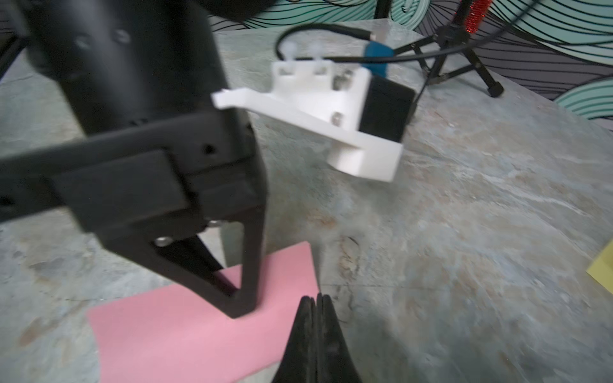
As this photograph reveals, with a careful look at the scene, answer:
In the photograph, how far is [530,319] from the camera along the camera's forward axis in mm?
138

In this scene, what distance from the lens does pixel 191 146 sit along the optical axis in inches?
2.43

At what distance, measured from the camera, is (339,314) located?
13.2 cm

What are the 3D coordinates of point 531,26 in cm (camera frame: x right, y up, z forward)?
(36.4, 25.1, 35.5)

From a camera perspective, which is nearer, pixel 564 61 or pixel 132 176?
pixel 132 176

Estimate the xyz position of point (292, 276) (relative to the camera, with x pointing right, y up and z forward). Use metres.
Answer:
(-0.012, -0.052, 0.137)

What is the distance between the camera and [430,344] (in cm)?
12.7

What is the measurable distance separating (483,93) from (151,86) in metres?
0.43

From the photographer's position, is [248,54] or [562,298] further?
[248,54]

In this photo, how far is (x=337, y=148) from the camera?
0.368ft

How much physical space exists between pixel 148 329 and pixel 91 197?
0.326ft

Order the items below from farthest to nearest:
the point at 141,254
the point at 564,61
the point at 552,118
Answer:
the point at 564,61
the point at 552,118
the point at 141,254

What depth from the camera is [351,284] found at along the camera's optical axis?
144mm

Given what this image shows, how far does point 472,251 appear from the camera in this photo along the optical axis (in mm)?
165

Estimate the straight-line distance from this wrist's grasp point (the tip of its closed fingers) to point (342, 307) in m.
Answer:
0.05

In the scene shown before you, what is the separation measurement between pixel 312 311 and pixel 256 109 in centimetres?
7.9

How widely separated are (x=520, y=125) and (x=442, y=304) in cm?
28.0

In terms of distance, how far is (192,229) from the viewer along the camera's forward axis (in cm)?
9.0

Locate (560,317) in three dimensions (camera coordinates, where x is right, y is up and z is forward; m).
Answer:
(0.162, -0.078, 0.140)

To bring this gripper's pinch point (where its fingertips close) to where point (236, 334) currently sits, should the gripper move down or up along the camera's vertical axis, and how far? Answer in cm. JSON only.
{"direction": "down", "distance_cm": 2.7}

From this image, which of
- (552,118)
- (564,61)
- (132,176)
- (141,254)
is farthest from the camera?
(564,61)

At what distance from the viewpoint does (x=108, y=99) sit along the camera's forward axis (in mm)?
67

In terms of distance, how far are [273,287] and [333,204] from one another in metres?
0.08

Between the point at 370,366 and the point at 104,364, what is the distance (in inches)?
5.56

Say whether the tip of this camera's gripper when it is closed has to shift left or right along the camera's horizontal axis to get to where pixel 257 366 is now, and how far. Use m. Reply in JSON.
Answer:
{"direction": "left", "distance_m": 0.030}

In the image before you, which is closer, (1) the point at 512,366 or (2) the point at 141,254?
(2) the point at 141,254

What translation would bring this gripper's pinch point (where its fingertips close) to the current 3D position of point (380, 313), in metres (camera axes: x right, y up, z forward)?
(0.042, -0.022, 0.040)
